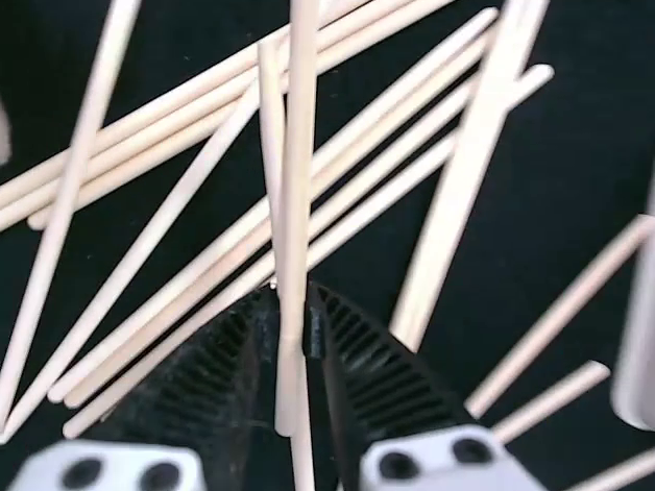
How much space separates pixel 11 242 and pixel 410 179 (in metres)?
0.131

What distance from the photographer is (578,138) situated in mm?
171

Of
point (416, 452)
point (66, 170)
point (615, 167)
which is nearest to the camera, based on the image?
point (416, 452)

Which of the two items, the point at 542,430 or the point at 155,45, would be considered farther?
the point at 542,430

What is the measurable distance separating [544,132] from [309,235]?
0.091m

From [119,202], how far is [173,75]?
0.044 m

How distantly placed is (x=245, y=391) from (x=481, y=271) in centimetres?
11.1

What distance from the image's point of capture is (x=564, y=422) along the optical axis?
0.200m

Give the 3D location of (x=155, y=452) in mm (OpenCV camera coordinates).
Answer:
(-28, 34, 77)

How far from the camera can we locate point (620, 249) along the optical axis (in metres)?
0.184

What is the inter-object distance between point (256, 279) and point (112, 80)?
0.077 m

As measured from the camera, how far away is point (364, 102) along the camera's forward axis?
0.157 metres

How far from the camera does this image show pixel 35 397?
16.0 cm

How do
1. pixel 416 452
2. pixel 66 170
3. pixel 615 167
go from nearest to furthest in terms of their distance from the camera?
pixel 416 452 → pixel 66 170 → pixel 615 167

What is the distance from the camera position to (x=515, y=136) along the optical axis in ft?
0.549

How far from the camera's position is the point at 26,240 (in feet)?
0.493

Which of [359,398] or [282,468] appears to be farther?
[282,468]

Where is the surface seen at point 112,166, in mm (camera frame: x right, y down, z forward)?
(-67, -25, 147)

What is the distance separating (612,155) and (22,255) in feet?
0.679

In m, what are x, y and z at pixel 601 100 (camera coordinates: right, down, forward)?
(0.097, -0.052, 0.169)

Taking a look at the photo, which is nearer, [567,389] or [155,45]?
[155,45]

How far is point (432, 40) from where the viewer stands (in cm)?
15.6

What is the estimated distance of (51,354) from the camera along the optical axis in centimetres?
15.9
